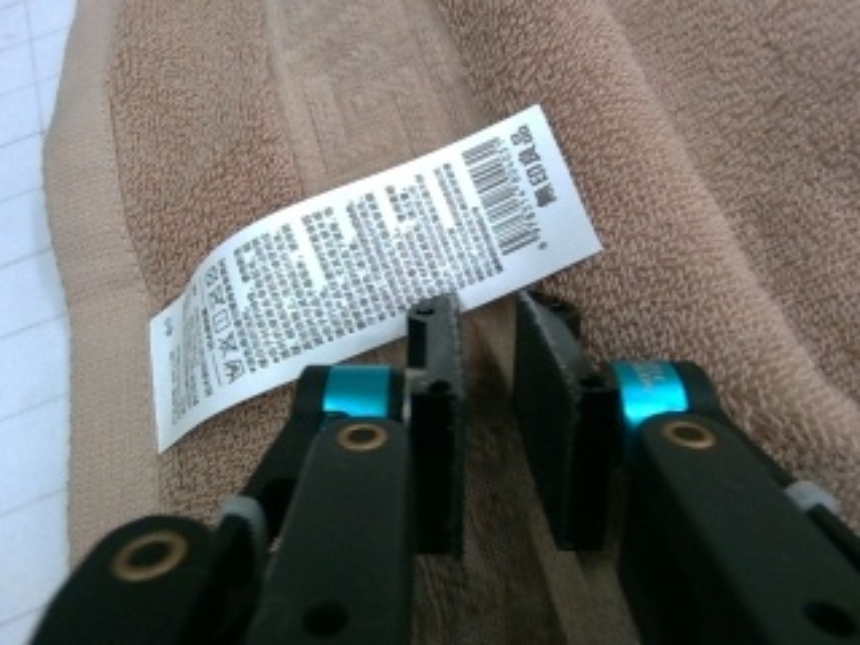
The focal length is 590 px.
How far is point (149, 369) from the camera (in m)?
0.112
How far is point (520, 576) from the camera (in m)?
0.089
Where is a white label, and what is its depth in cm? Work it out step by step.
Location: (463, 221)
Edge pixels: (153, 361), (569, 172)
Span in the image = sqrt((569 - 153)^2 + (361 - 172)^2) = 457 px
True span ≈ 8.8 cm
Distance from the camera = focal length * true span / span in the image = 590 * 8.8 / 457 = 11.4 cm
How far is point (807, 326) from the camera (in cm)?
10.0
